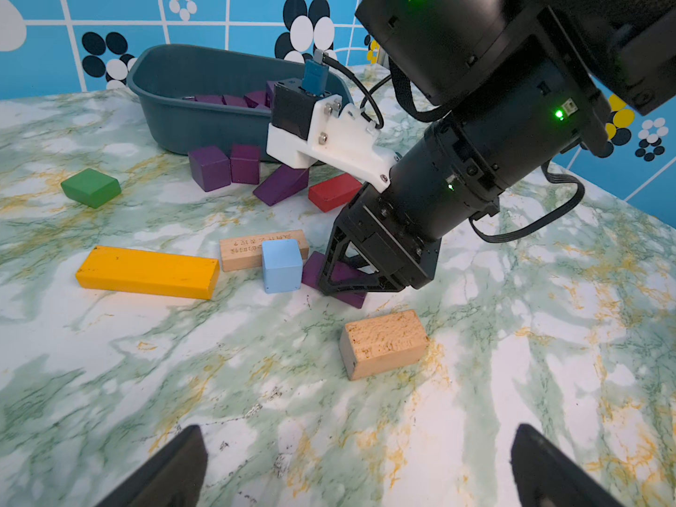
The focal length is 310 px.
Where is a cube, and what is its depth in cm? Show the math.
Location: (89, 188)
Endpoints: (82, 171), (100, 205)
Size in pixels = sqrt((100 - 82)^2 + (205 - 171)^2) = 38 px
Real size: about 3.7 cm
Depth = focal length * real size / size in pixels = 310 * 3.7 / 38 = 30.2 cm
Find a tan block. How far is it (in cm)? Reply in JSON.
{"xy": [382, 343], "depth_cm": 22.6}
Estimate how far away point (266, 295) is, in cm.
26.6
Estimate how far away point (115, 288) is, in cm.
23.8
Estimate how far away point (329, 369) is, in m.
0.235
